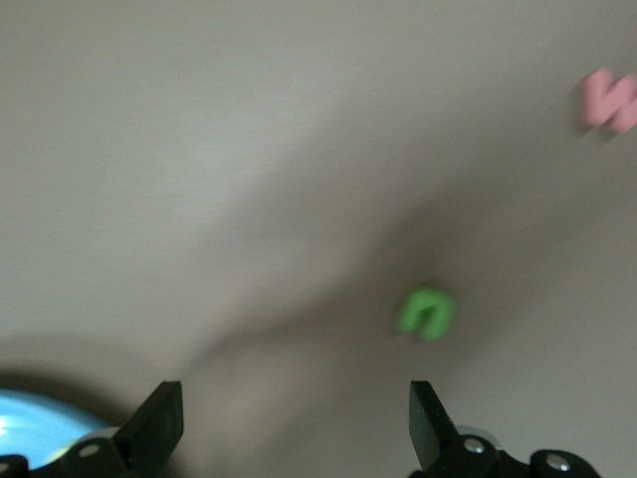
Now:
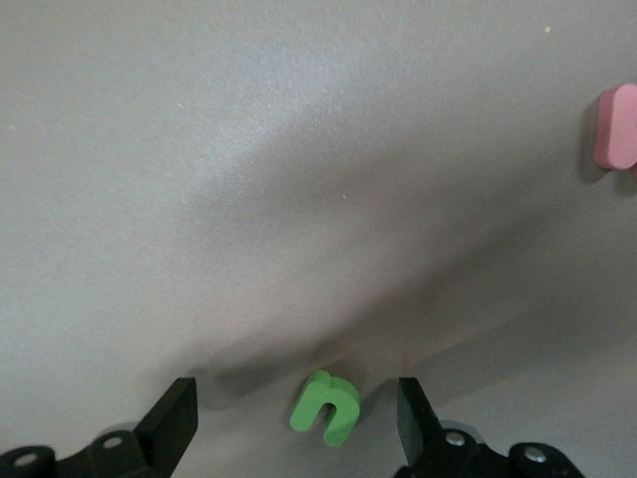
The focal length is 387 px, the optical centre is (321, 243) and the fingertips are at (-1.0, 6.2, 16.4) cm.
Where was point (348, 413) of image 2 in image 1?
[446, 310]
